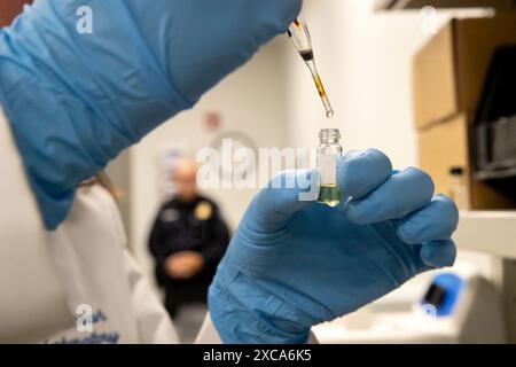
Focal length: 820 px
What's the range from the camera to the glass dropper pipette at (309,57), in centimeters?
34.9 centimeters.

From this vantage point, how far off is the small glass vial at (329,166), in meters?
0.334 meters.

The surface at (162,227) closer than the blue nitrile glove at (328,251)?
No.

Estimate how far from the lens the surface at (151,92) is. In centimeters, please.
37.6 centimeters.

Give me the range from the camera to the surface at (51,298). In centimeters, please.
35.7 centimeters.

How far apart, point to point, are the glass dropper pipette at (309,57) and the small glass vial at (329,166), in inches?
1.9 inches.

